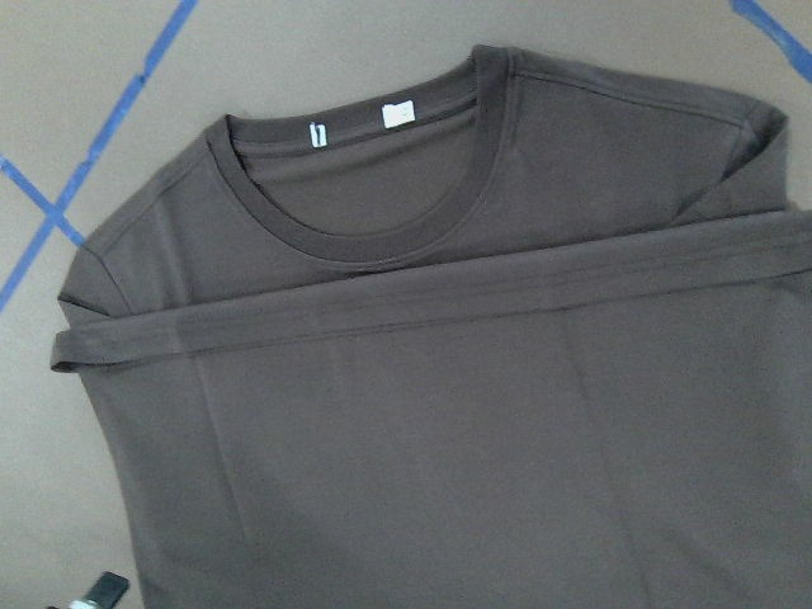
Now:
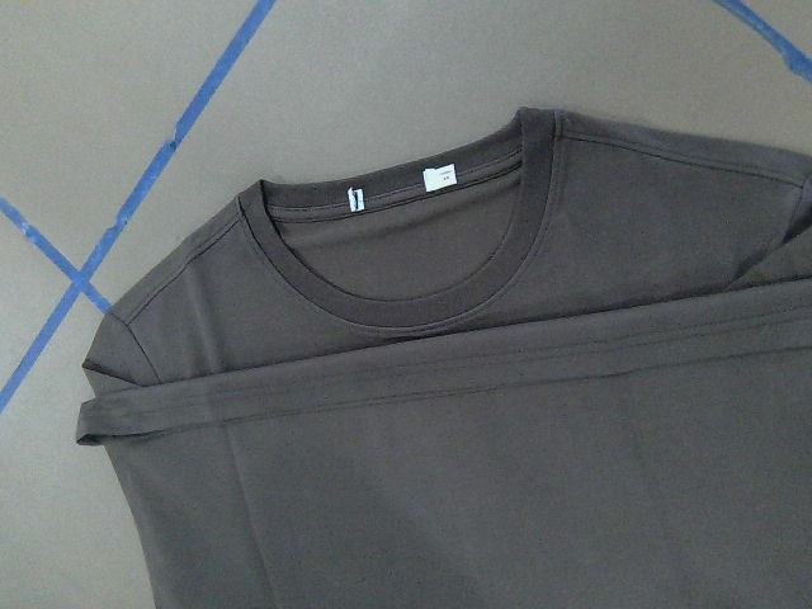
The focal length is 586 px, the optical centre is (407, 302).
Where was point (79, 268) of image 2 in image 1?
[53, 202]
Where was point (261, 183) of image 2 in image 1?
[227, 118]
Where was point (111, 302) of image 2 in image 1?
[83, 236]
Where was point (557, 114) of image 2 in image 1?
[511, 52]
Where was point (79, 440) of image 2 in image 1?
[54, 368]
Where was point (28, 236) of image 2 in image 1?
[3, 170]
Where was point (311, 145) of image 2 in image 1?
[275, 81]
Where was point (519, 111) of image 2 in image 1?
[474, 49]
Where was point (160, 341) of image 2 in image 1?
[131, 275]
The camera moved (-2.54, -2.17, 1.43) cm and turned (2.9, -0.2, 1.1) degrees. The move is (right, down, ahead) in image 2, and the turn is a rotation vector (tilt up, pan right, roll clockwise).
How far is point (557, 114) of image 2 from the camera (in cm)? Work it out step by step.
In image 1: (511, 52)
Lens distortion: small
Corrected for the turn = (511, 52) rotated by (-2.9, 0.2, -1.1) degrees = (507, 84)
Shift in x = 507 − 557 = -50 px
Pixels from centre = 507 − 407 = 100 px
Depth = (focal length × move right − pixels from centre × move ahead) ÷ shift = (586 × (-2.54) − 100 × 1.43) ÷ (-50) = (-1488.44 − 143) ÷ (-50) = -1631.44 ÷ (-50) = 32.6 cm
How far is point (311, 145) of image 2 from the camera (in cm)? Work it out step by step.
In image 1: (275, 81)
Lens distortion: small
Corrected for the turn = (275, 81) rotated by (-2.9, 0.2, -1.1) degrees = (276, 117)
Shift in x = 276 − 311 = -35 px
Pixels from centre = 276 − 407 = -131 px
Depth = (focal length × move right − pixels from centre × move ahead) ÷ shift = (586 × (-2.54) − (-131) × 1.43) ÷ (-35) = (-1488.44 − (-187.33)) ÷ (-35) = -1301.11 ÷ (-35) = 37.2 cm
